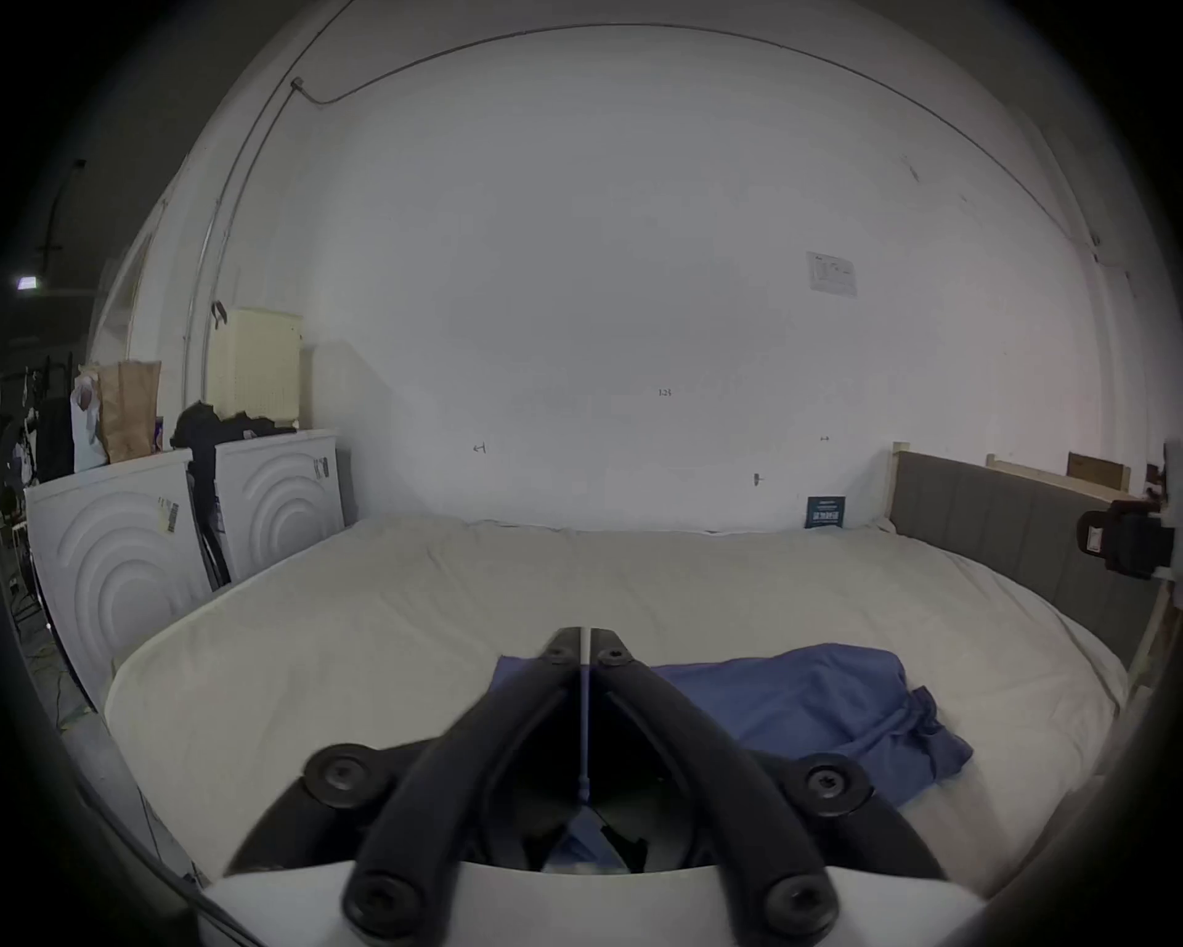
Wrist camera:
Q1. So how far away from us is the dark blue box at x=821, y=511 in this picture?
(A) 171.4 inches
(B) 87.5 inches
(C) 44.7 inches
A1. C

